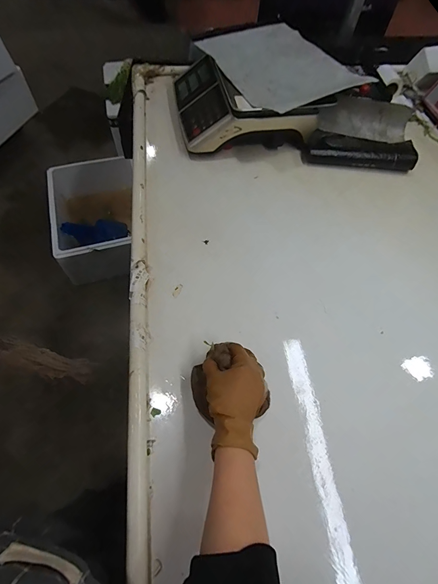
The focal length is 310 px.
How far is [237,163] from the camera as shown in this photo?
29.00 inches

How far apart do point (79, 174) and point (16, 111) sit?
19.96 inches

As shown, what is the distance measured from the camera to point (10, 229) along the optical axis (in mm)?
1644

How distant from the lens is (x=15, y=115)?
1.634m

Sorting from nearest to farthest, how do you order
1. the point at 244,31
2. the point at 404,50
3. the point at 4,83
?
the point at 244,31, the point at 404,50, the point at 4,83

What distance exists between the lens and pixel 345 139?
72.0 centimetres

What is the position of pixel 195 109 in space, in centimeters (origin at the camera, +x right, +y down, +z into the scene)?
(-5.5, -42.6, 72.4)

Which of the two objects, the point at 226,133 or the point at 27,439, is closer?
the point at 226,133

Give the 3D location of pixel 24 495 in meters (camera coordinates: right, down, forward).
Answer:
(-0.649, 0.680, 1.051)

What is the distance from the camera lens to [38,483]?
3.521ft

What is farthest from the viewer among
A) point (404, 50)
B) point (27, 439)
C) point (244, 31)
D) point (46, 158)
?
point (46, 158)

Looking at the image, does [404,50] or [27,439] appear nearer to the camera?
[27,439]

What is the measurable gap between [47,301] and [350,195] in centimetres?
138.0

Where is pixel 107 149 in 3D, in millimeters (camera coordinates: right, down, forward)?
(-734, -939, 2049)

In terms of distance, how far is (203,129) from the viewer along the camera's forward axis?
2.287ft

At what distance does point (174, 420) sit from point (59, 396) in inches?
39.18

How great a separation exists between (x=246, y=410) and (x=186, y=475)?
0.468ft

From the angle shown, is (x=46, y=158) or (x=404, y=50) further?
(x=46, y=158)

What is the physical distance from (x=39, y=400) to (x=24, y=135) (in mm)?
1665

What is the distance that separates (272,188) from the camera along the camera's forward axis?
71.4 cm

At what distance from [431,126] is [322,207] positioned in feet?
1.465

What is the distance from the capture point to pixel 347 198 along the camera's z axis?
718 mm

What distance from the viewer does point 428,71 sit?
0.866m
